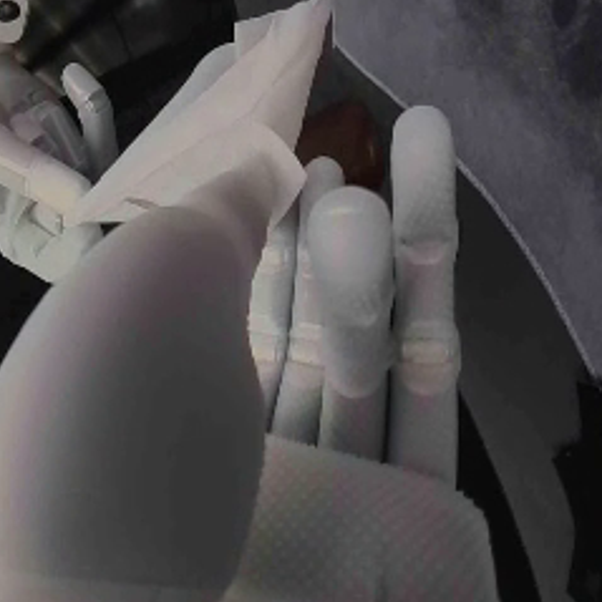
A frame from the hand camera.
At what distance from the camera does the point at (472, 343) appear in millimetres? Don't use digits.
two hundred seventy-one millimetres
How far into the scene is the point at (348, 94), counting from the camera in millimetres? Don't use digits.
three hundred twenty-four millimetres
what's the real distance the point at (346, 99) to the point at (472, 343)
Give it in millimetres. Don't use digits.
two hundred twenty millimetres
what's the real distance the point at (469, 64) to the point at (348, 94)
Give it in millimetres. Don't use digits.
one hundred seventy-one millimetres
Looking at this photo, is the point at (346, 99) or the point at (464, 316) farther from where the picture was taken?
the point at (346, 99)
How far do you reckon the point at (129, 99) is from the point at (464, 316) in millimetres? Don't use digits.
one thousand one hundred thirty-three millimetres
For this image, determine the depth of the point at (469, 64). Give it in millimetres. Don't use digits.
one hundred seventy-two millimetres
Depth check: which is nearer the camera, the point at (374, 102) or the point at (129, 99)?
the point at (374, 102)
